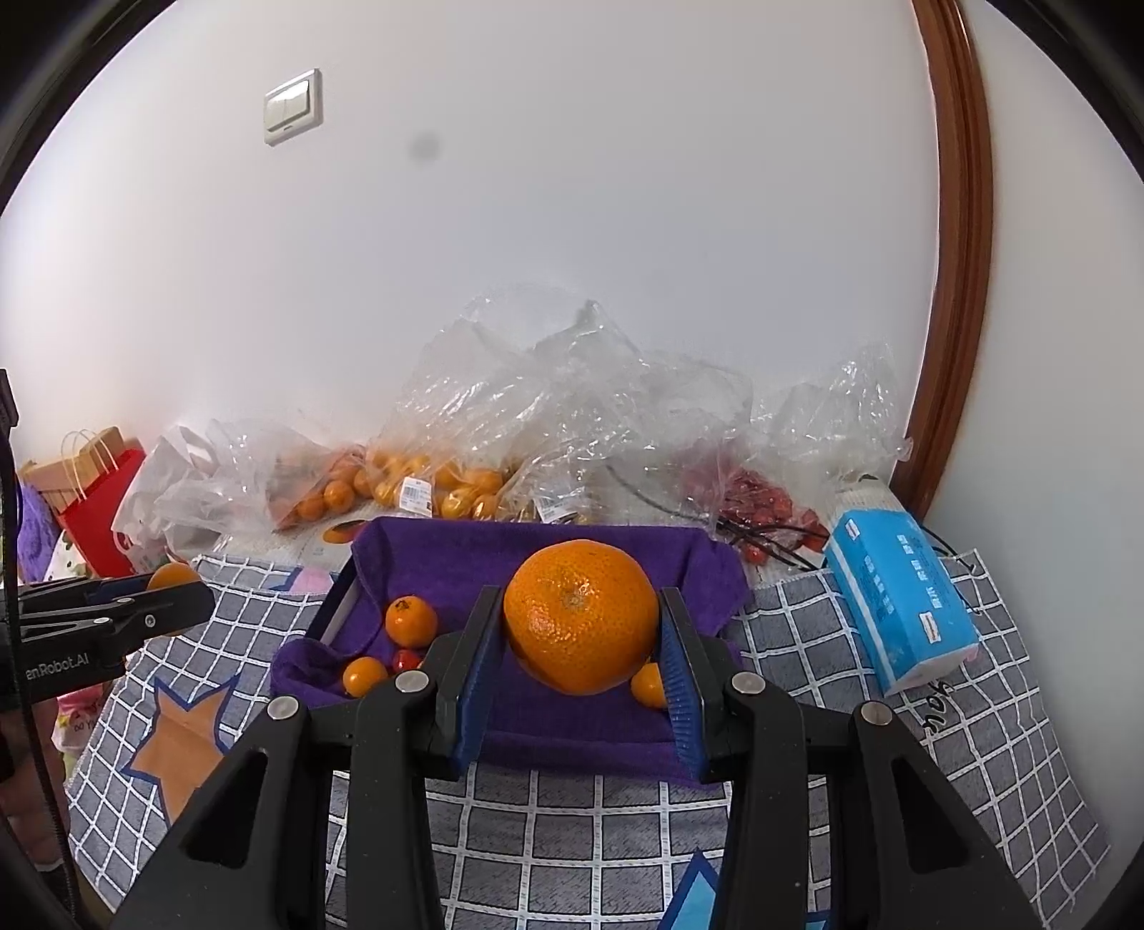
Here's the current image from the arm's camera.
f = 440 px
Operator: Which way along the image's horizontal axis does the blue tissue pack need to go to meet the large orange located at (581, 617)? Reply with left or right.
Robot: Left.
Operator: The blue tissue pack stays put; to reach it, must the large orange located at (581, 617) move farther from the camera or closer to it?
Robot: Farther.
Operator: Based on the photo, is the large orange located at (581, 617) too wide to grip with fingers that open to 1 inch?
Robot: Yes.
